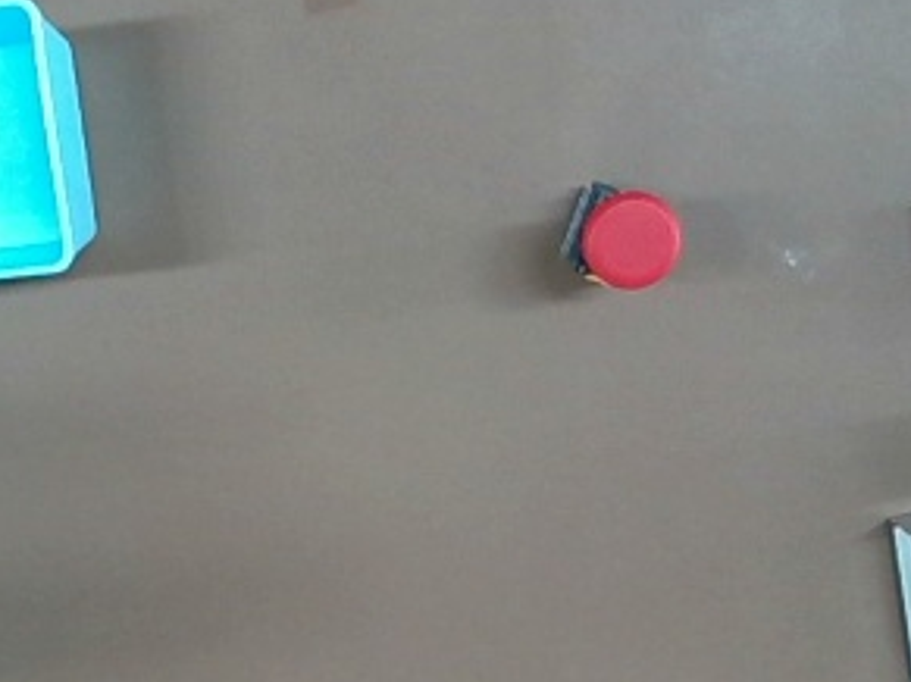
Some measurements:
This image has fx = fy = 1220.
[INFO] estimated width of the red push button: 4.0cm
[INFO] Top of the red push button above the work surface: 7.6cm
